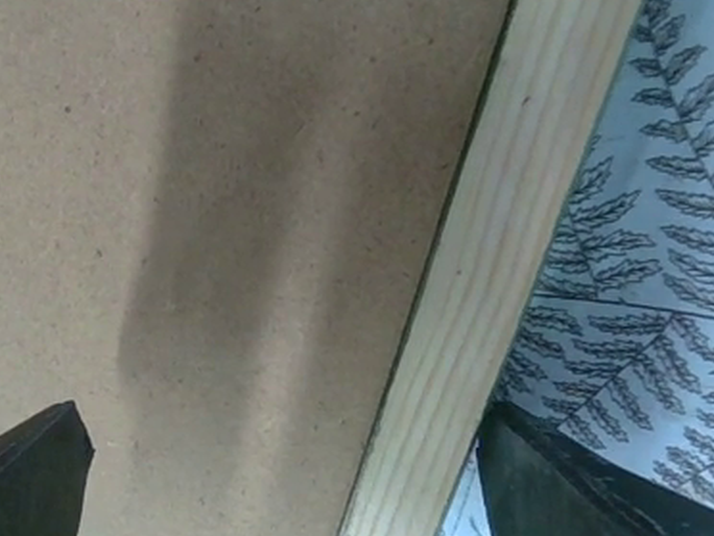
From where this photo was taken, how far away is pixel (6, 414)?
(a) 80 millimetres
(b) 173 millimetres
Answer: b
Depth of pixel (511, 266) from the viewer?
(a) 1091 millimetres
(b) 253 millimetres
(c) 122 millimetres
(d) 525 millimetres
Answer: c
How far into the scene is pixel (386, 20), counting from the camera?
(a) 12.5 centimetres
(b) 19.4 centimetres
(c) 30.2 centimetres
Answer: a
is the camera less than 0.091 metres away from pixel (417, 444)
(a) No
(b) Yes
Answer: a
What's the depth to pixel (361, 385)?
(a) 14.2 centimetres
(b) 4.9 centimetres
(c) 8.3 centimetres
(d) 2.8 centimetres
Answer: a
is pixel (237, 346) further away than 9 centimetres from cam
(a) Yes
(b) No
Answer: a
